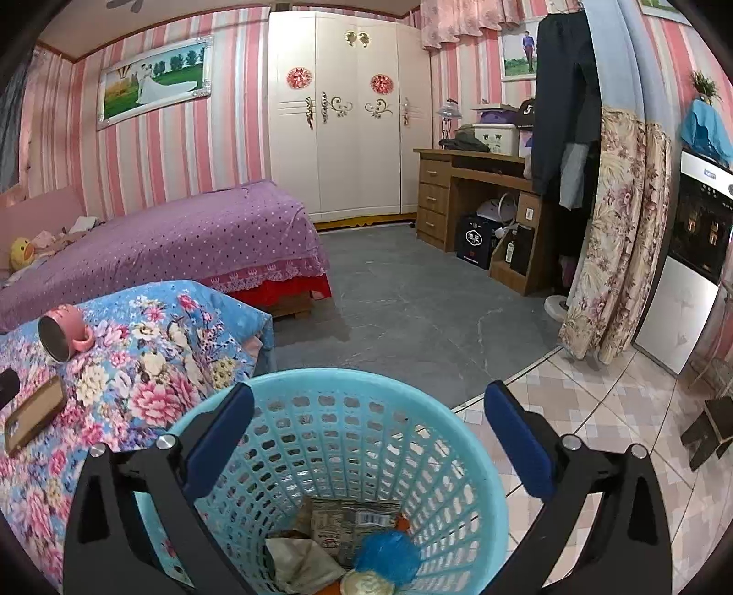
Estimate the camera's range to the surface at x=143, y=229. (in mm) Around 995 millimeters
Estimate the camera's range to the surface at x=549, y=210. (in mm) Around 1166 millimeters
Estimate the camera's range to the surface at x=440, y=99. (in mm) Around 2212 millimeters
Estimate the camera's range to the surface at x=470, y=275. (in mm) Around 1637 millimeters
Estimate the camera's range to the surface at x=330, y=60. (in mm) Around 1755 millimeters
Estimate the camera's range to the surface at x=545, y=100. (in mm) Around 801 millimeters
